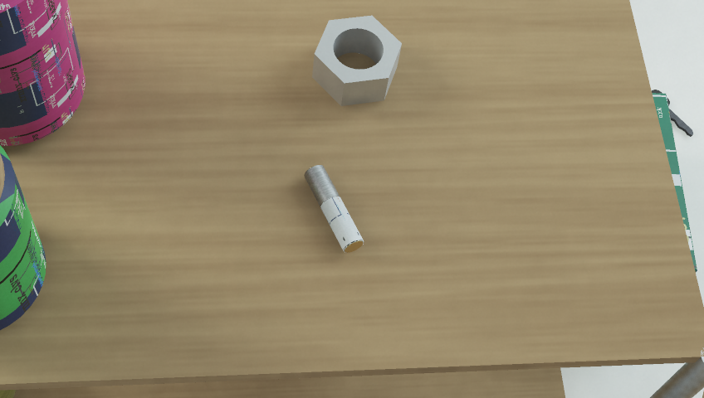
Give the depth of the spot at x=510, y=395 relative to the camera. I need it in cm. Format: JSON
=> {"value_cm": 71.7}
Give the depth of the nut seen at x=363, y=42 relative to the camera. I need it in cm. Format: JSON
=> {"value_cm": 54.8}
Give the depth of the spot at x=680, y=348 relative to the camera. I need it in cm. Format: JSON
=> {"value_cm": 49.2}
Give the depth of the spot at x=343, y=370 relative to the camera. I need it in cm. Format: JSON
=> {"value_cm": 47.3}
Give the depth of the battery seen at x=334, y=209 relative to the camera. I need it in cm. Format: JSON
=> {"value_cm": 50.0}
